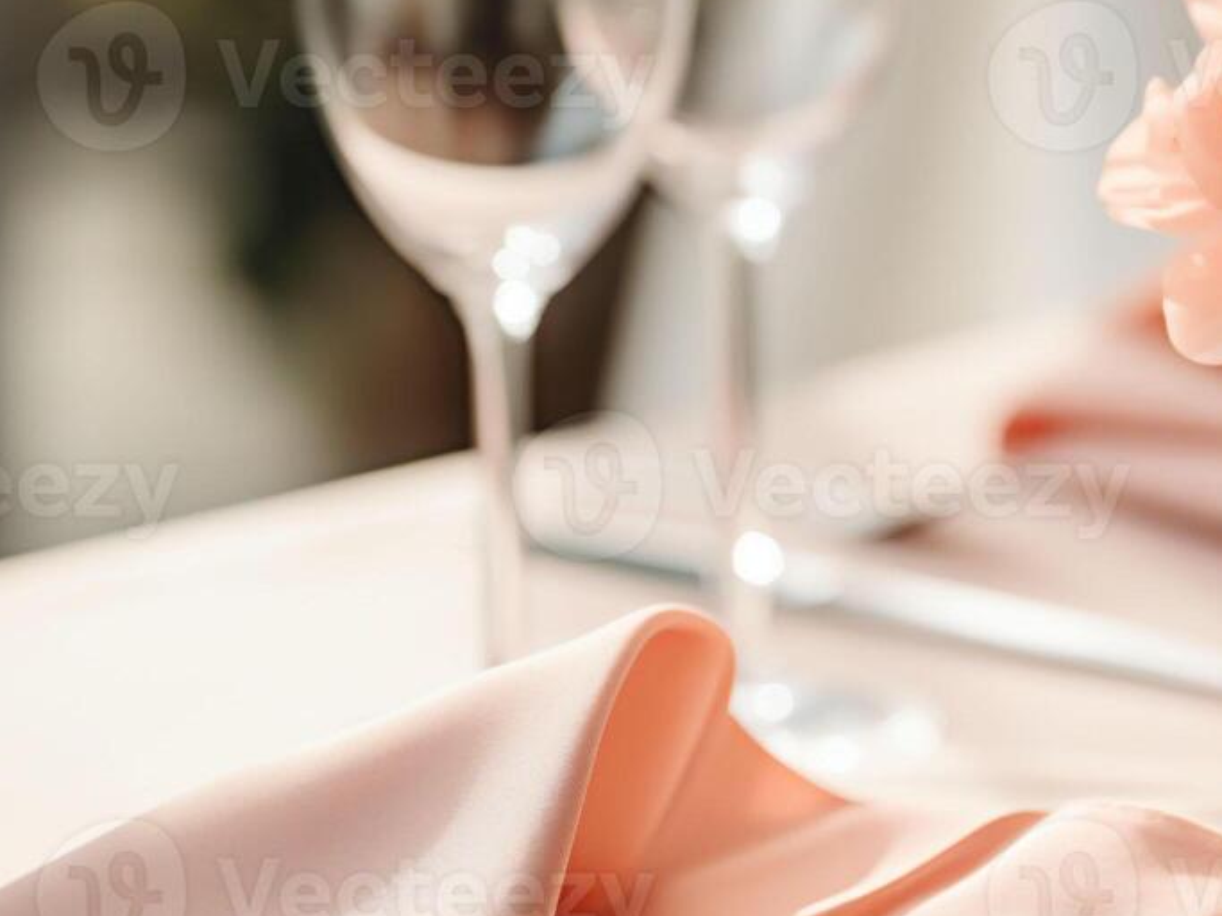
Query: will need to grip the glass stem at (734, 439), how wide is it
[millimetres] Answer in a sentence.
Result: The width across the glass stem at (734, 439) works out to 9 millimeters.
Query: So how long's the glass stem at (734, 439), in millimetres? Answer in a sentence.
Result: From one end to the other, the glass stem at (734, 439) is roughly 98 millimeters.
